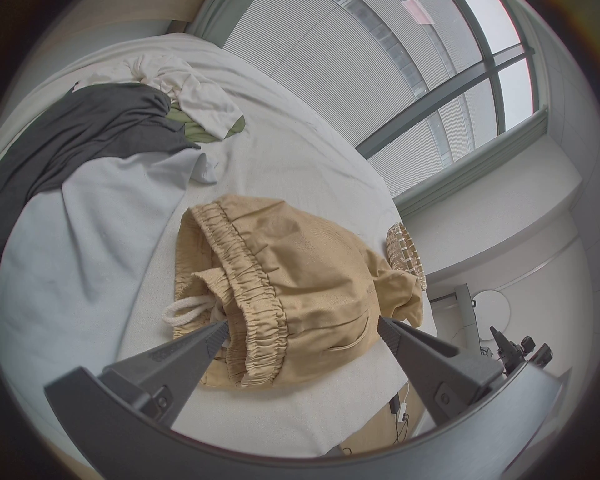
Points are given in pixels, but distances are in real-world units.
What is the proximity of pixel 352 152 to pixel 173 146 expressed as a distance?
106.5 cm

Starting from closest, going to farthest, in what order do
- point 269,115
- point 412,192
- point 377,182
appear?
point 269,115
point 377,182
point 412,192

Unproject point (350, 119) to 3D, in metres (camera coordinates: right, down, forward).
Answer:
(0.413, -0.969, 1.076)

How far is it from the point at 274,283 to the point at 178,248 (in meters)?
0.111

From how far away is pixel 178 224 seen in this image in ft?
0.523

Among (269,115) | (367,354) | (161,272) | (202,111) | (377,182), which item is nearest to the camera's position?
(161,272)

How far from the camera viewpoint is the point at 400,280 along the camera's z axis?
0.947ft

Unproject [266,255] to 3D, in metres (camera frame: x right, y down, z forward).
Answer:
(-0.028, 0.013, 0.137)

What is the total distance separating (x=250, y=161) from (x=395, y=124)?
1.410 metres

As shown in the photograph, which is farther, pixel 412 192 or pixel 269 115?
pixel 412 192

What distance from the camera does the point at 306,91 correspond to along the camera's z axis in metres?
0.884

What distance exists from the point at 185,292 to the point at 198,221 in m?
0.066

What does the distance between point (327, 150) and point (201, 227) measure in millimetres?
616

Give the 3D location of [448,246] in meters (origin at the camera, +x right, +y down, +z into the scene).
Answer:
(1.631, 0.074, 1.369)

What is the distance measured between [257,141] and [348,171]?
0.460 metres

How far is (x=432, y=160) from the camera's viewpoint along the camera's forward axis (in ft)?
3.996

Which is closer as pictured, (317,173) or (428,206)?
(317,173)

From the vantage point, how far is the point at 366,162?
4.022 ft

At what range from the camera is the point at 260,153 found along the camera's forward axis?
309 millimetres

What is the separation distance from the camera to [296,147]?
0.425 metres

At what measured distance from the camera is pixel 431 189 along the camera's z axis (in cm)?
137.8

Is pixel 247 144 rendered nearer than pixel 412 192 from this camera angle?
Yes

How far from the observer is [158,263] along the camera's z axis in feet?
0.426
